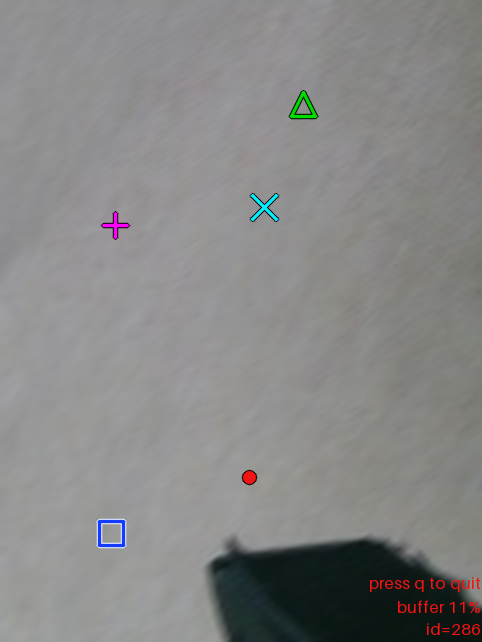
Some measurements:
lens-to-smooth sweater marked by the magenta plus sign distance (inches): 8.1
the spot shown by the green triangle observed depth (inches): 6.3
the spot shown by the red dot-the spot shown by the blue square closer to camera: spot shown by the red dot
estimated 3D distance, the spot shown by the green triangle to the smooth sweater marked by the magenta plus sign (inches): 2.7
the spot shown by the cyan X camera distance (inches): 6.7
